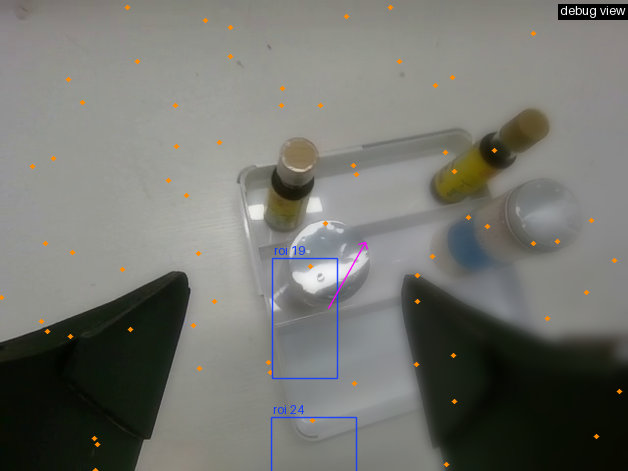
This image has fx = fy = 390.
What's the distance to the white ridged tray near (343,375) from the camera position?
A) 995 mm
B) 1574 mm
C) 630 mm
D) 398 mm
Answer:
D
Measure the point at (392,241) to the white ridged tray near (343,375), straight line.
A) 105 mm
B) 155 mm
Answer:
B
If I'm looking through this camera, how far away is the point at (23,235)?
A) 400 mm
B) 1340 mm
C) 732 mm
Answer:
A
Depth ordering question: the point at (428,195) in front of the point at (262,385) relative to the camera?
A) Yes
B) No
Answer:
B
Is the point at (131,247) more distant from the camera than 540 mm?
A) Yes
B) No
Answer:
B
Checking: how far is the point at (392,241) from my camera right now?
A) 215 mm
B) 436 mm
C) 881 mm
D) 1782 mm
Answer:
B
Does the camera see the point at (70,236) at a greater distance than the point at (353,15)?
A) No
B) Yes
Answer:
A
